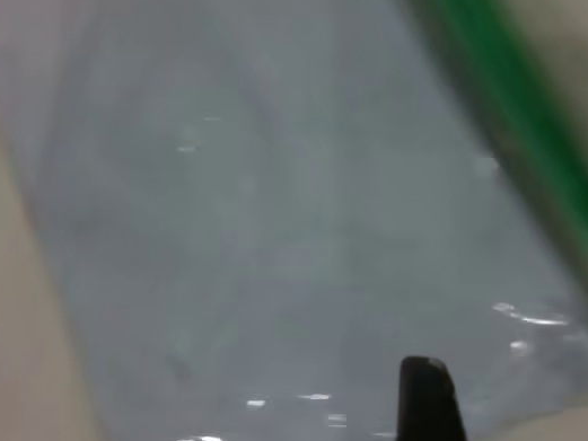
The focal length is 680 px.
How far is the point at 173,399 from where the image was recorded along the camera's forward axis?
25.2cm

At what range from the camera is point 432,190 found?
0.18 meters

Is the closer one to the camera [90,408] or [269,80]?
[269,80]

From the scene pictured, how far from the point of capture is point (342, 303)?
20.5 centimetres

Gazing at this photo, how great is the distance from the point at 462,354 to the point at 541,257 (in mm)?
34

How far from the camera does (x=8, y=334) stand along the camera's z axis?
0.32 m

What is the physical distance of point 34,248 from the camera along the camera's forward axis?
0.31m

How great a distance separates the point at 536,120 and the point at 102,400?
0.664 ft

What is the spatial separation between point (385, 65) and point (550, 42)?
0.04 meters

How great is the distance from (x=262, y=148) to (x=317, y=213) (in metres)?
0.03

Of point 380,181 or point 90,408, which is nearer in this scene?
point 380,181

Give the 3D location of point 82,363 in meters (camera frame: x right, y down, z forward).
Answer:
(-0.088, 0.060, 0.291)

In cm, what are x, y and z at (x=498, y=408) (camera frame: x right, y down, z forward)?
(5.4, 4.9, 18.1)

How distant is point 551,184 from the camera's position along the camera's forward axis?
6.74 inches

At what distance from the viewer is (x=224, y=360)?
0.772ft

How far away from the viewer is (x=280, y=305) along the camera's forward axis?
0.22 m

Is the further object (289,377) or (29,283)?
(29,283)

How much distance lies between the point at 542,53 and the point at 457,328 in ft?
0.24

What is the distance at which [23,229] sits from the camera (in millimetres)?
311

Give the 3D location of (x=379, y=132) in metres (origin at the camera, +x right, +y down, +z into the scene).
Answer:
(0.024, -0.025, 0.193)

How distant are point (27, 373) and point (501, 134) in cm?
23.9
